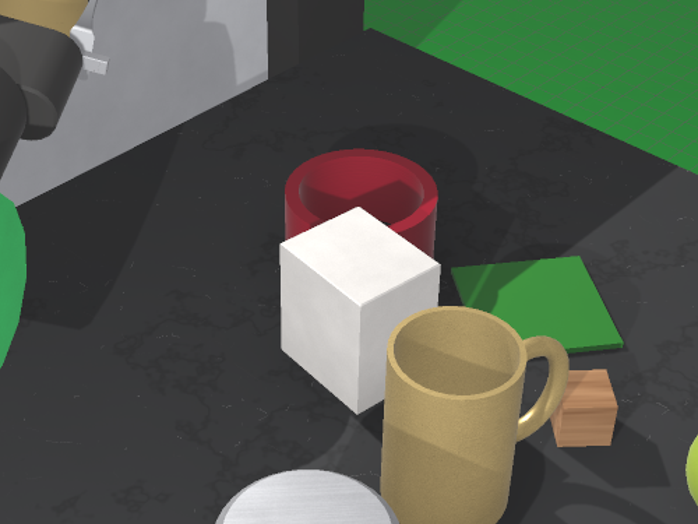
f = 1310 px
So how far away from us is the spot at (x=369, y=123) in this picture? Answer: Depth: 943 mm.
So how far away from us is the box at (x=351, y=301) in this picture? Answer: Looks like 667 mm.
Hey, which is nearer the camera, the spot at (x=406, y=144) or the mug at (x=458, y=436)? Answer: Closer: the mug at (x=458, y=436)
